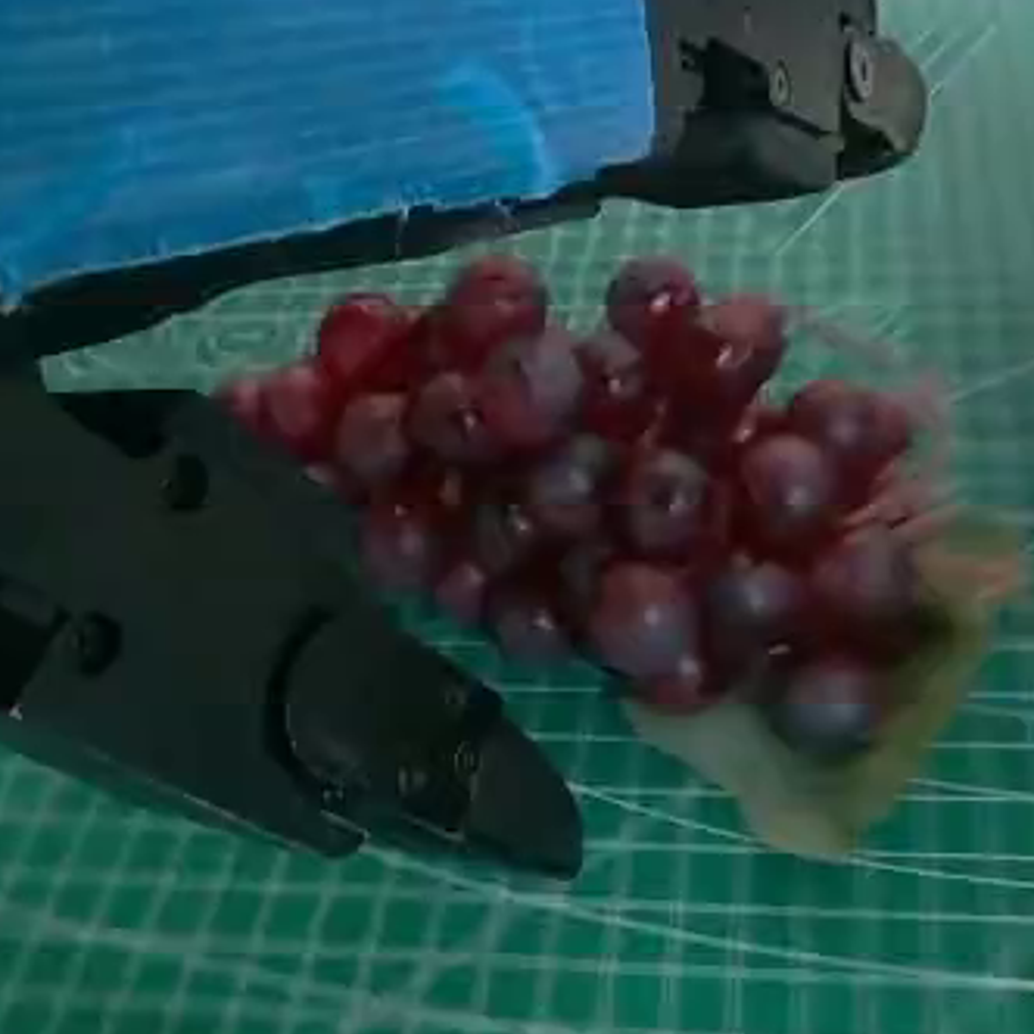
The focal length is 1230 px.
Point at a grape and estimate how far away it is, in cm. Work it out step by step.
Position in the image: (646, 621)
Edges: (643, 565), (643, 680)
Size in pixels = 680 - 565 = 115 px
Real size: about 1.8 cm
Distance from the camera = focal length * real size / size in pixels = 1230 * 1.8 / 115 = 19.3 cm
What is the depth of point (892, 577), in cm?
19.1
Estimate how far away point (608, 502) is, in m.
0.193
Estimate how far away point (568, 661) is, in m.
0.213
